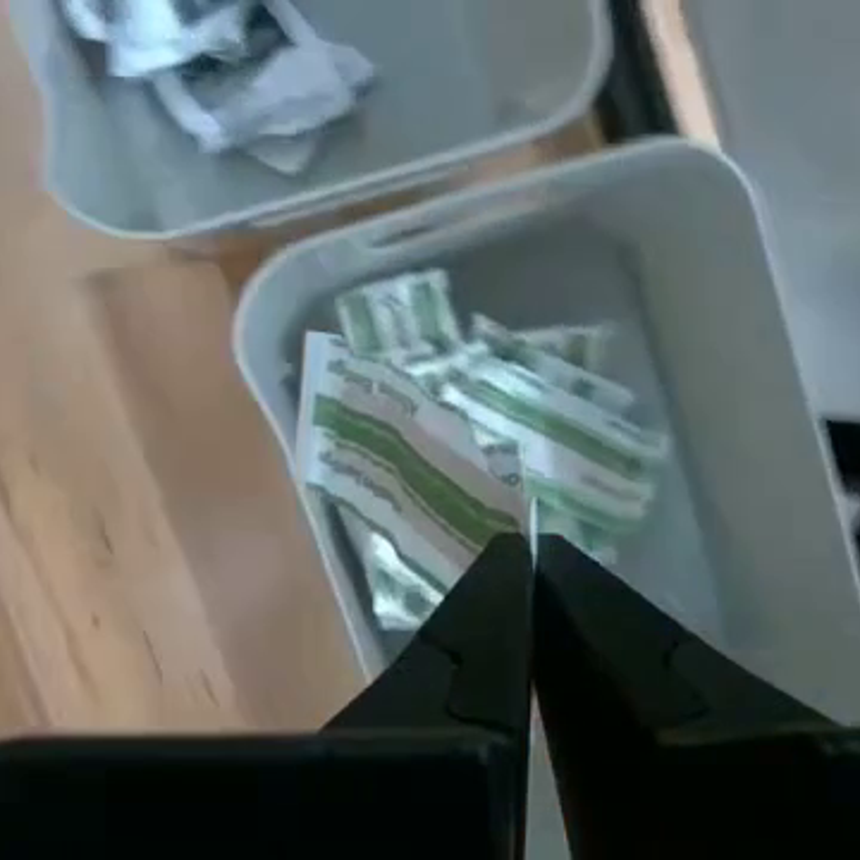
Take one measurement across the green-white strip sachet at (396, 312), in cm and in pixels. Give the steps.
True span ≈ 2.5 cm
Opposite edges: (388, 277), (407, 358)
Span in pixels = √((407 − 388)² + (358 − 277)²) = 83 px
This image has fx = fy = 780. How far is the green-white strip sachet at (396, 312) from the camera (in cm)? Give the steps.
Depth = focal length × true span / span in pixels = 780 × 2.5 / 83 = 23.5 cm
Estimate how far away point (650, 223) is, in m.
0.24
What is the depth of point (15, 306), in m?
0.24
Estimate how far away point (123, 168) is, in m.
0.24
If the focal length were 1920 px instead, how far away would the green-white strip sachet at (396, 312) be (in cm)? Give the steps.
Depth = focal length × true span / span in pixels = 1920 × 2.5 / 83 = 57.8 cm
